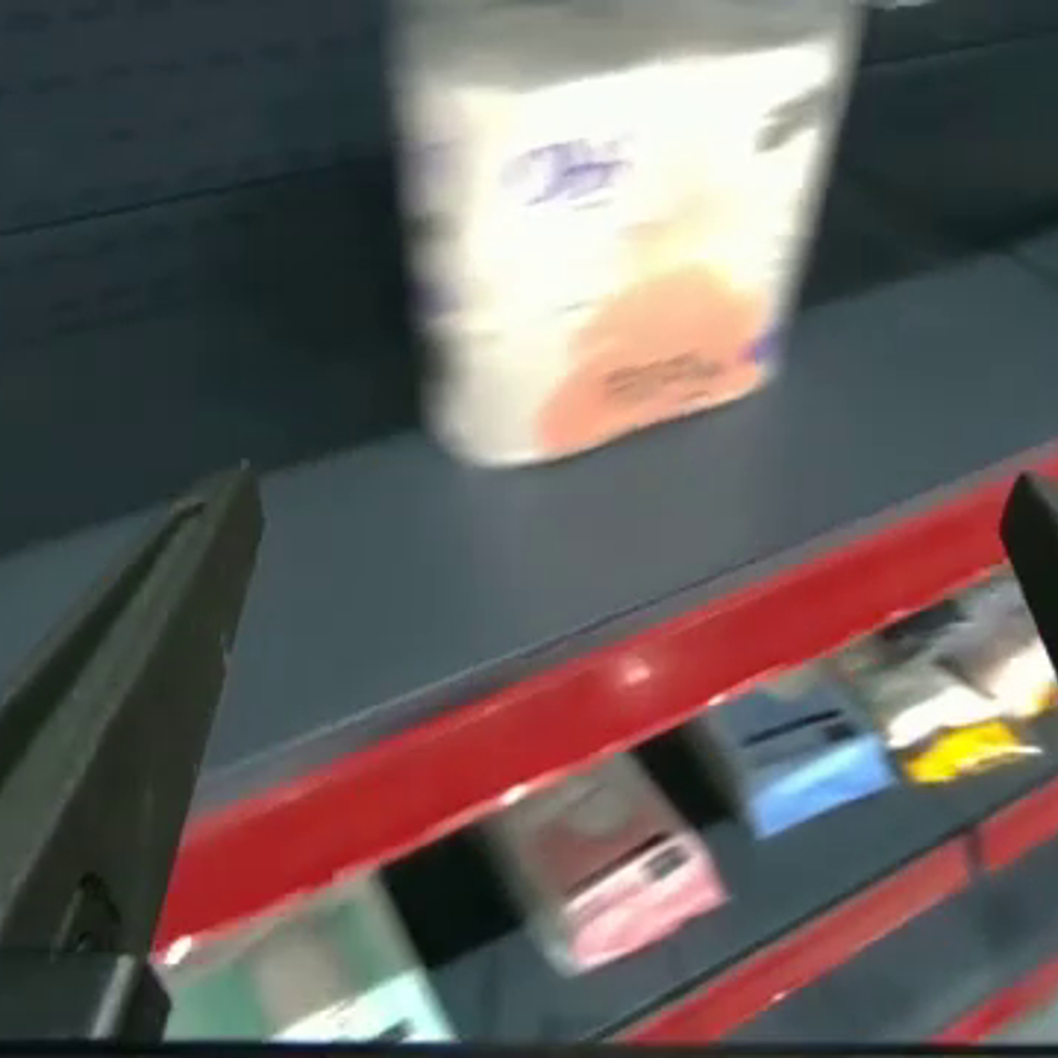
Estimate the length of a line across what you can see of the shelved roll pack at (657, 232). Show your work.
Physical span ≈ 15.7 cm
Opposite edges: (409, 232), (809, 232)
Span in the image = 809 - 409 = 400 px
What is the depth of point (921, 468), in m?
0.392
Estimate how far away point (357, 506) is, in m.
0.394
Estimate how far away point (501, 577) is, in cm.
36.0
